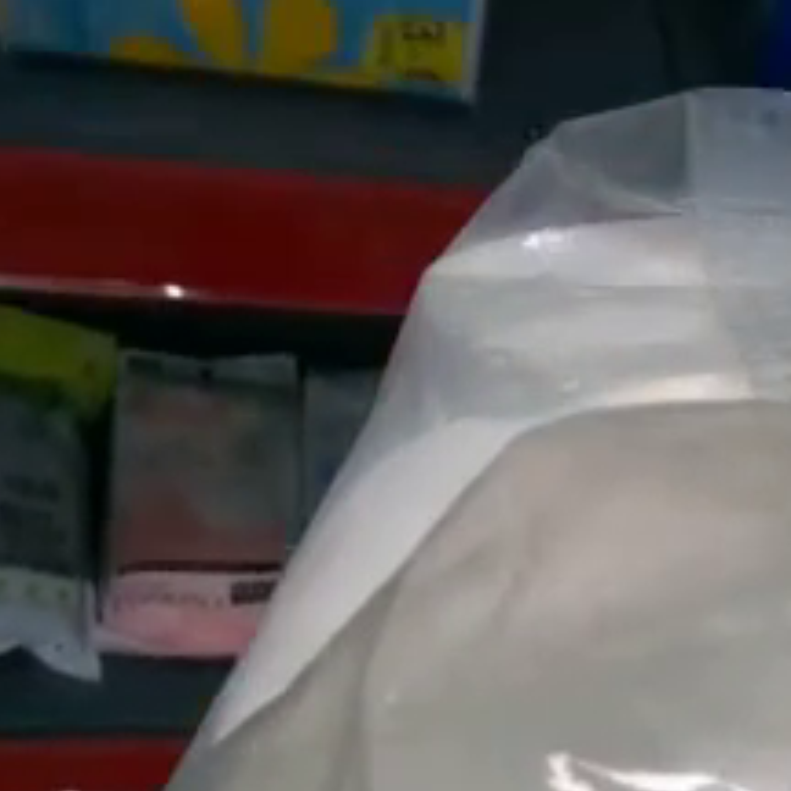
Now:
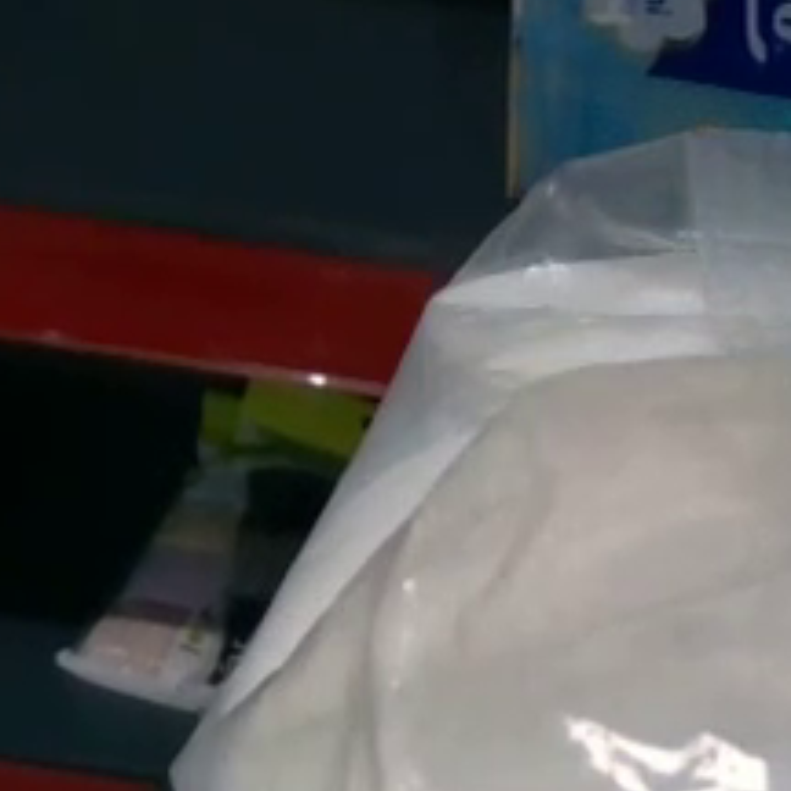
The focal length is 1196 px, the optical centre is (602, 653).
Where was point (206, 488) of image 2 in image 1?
out of view
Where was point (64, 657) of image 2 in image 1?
out of view
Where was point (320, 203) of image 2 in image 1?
out of view
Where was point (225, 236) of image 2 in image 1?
out of view
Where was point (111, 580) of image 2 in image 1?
out of view
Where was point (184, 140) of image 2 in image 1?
out of view
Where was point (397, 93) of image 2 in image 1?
out of view
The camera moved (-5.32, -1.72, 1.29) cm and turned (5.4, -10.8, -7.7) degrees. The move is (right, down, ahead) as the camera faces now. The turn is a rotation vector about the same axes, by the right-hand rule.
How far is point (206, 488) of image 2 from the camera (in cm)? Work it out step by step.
Same point in image 1: out of view, so can't triangulate
Depth ~ 77.0 cm
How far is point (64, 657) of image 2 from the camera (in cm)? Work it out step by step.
Same point in image 1: out of view, so can't triangulate
Depth ~ 71.3 cm
